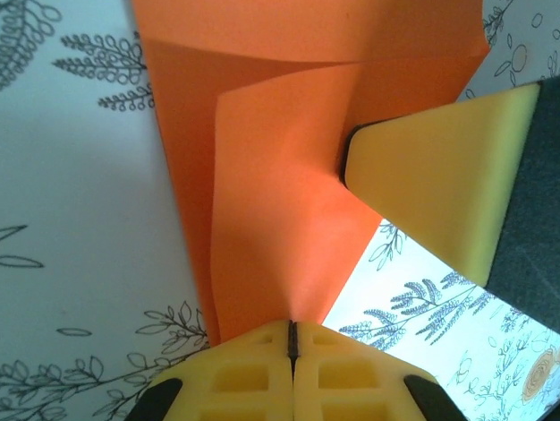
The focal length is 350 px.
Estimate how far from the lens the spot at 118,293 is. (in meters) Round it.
Roughly 0.07 m
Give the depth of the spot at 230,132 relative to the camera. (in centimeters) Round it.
Roughly 7 cm
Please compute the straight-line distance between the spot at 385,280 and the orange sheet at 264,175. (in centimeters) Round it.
Roughly 6 cm
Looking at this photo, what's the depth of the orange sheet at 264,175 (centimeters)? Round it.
Roughly 8 cm
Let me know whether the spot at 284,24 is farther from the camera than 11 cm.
No
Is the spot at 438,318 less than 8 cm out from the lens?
No
